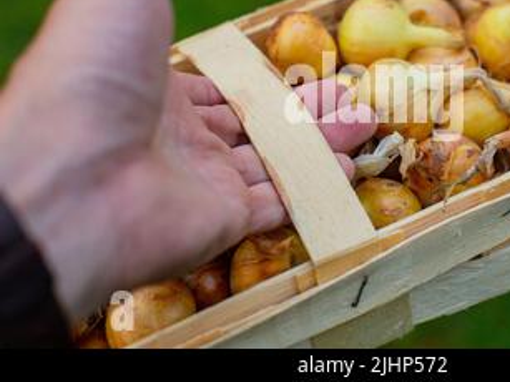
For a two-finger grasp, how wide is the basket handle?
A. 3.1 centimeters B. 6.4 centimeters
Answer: A
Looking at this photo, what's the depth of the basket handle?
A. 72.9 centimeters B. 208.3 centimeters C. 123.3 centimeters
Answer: A
